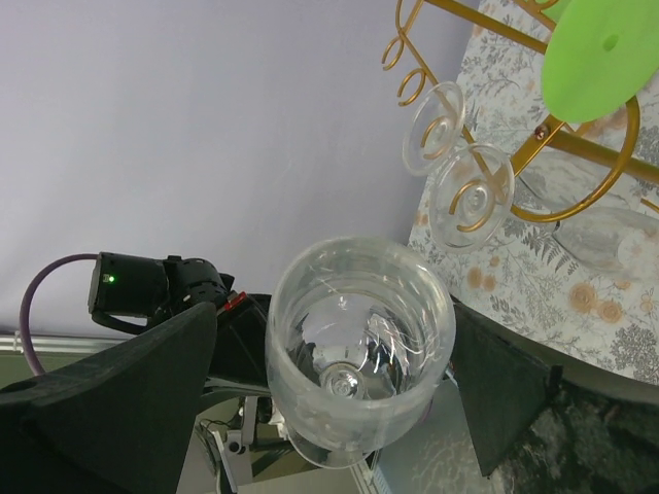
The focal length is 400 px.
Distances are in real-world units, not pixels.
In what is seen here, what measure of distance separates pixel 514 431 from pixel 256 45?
2.791ft

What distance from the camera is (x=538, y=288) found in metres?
0.60

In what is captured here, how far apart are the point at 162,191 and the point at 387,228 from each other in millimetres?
524

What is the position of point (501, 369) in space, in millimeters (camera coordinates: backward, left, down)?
(-98, -41, 29)

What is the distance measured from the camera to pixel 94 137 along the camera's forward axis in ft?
2.48

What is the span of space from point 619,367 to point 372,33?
751 mm

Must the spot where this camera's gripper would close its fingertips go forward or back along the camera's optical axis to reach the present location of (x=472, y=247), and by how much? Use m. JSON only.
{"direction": "forward", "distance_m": 0.097}

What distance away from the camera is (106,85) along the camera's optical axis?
0.73 m

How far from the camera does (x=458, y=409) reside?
2.394 feet

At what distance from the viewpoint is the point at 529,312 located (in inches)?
24.19

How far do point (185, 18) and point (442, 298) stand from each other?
81.2cm

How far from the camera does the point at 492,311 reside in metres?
0.69

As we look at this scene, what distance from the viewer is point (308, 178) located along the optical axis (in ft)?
2.98

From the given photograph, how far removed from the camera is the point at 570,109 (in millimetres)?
197

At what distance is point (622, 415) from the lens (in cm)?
5.7

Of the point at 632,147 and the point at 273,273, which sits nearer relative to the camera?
the point at 632,147

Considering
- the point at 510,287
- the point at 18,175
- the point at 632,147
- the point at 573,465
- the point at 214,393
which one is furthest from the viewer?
the point at 18,175

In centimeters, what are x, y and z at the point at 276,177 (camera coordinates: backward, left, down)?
(-88.7, 12.4, -16.3)

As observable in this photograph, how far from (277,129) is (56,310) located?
1.987 ft

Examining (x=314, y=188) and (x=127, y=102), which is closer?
(x=127, y=102)

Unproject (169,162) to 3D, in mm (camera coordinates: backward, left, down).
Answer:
(-811, 331, -181)

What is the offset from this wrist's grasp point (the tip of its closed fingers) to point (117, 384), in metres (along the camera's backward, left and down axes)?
(0.069, 0.043, 0.008)

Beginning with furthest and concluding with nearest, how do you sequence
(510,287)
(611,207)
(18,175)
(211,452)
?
(211,452) > (18,175) > (510,287) > (611,207)

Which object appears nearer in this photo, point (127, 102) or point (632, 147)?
point (632, 147)

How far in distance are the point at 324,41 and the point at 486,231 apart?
2.396 feet

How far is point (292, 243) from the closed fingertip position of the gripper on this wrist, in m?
0.81

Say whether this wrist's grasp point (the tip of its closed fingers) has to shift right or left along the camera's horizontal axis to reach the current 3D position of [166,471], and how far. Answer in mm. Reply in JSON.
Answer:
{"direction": "left", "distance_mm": 42}
